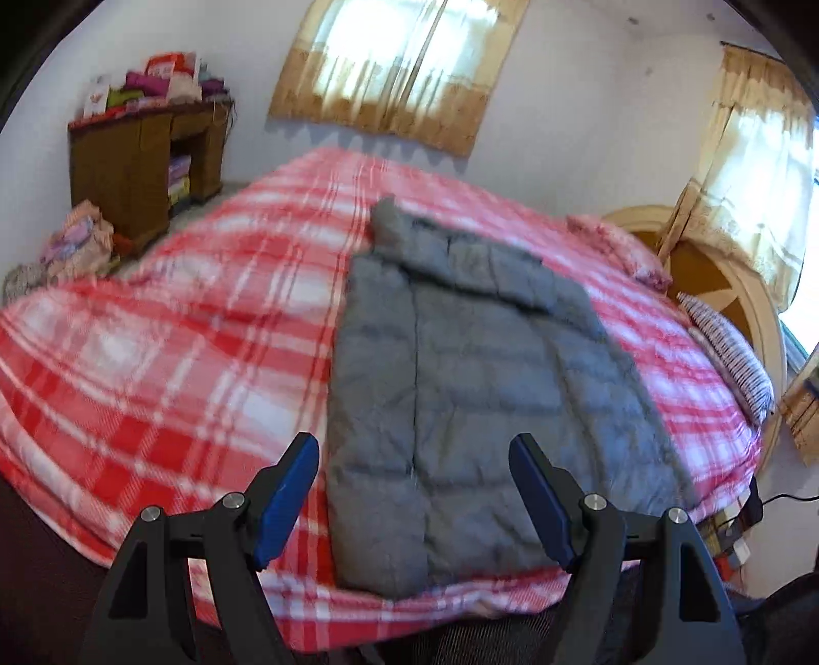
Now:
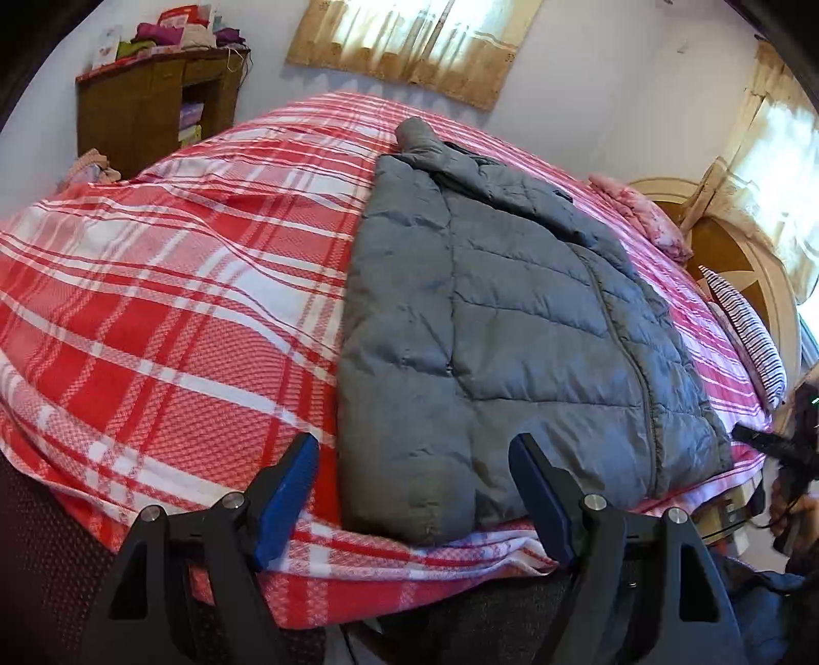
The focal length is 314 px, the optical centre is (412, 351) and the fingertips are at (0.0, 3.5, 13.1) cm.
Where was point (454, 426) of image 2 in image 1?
[413, 515]
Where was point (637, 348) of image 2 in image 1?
[589, 419]
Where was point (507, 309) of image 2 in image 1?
[463, 407]
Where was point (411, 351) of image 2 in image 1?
[380, 460]
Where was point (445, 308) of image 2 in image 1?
[407, 418]
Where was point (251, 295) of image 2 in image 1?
[255, 420]
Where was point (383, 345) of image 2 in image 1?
[358, 461]
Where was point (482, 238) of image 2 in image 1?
[444, 337]
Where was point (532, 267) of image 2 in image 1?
[488, 359]
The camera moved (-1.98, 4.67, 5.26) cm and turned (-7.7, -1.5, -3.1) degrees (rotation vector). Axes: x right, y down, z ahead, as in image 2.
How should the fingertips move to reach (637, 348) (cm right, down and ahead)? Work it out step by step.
Match in image 1: (589, 419)
Lens distortion: too large to triangulate
Depth ≈ 26.2 cm
Right of the camera ≈ 23.2 cm
Down from the camera ≈ -0.3 cm
From the fingertips = (right, down, depth) - fingertips = (23.2, -0.3, 26.2) - (0.0, 3.5, 13.1) = (23.2, -3.8, 13.1) cm
Would closing now pinch that exact spot? no
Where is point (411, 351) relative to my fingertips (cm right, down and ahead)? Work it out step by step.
Match in image 1: (380, 460)
Lens distortion: too large to triangulate
Depth ≈ 15.8 cm
Right of the camera = (x - centre x) × depth / focal length = (411 - 412) × 15.8 / 314 = -0.1 cm
Down from the camera = (y - centre y) × depth / focal length = (351 - 351) × 15.8 / 314 = 0.0 cm
From the fingertips = (right, down, depth) - fingertips = (-0.1, 0.0, 15.8) - (0.0, 3.5, 13.1) = (-0.1, -3.5, 2.7) cm
Would closing now pinch that exact spot? no
